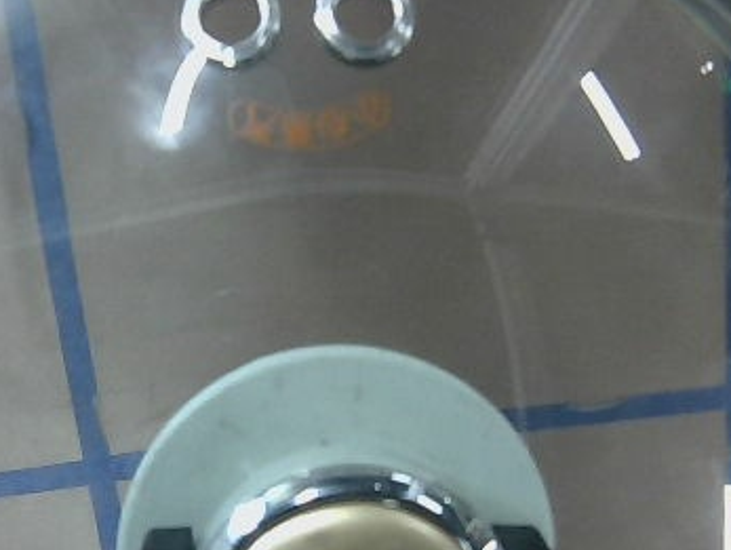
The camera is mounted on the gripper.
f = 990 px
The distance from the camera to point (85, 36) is 294mm.
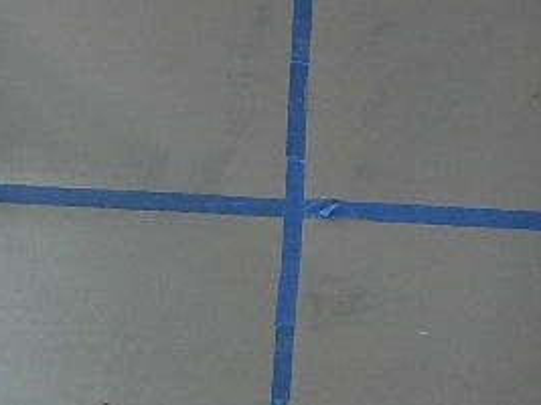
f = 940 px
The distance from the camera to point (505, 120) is 497mm.
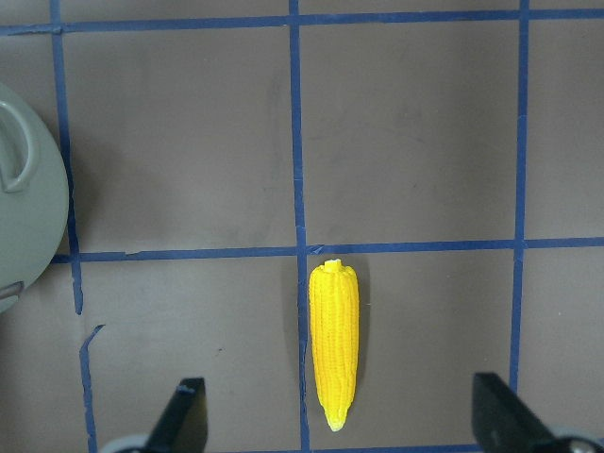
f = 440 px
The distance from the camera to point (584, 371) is 495mm.
